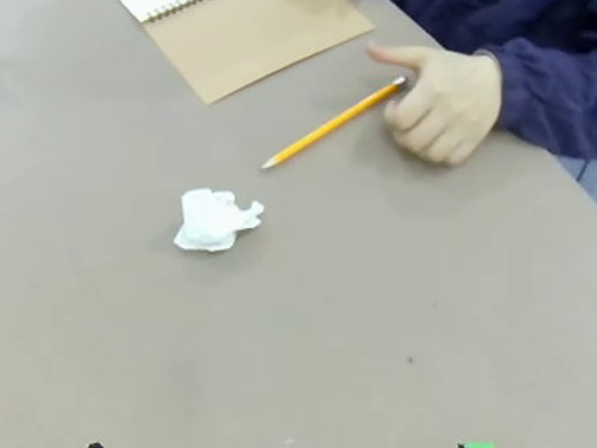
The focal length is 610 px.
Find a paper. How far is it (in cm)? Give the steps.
Location: (212, 225)
Opposite edges: (183, 217), (256, 227)
Apparent size = sqrt((256 - 183)^2 + (227 - 217)^2) = 74 px
True size ≈ 6.0 cm
Depth = focal length * true size / apparent size = 610 * 6.0 / 74 = 49.5 cm
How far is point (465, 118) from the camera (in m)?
0.504
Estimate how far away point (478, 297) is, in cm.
48.8
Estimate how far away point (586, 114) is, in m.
0.530
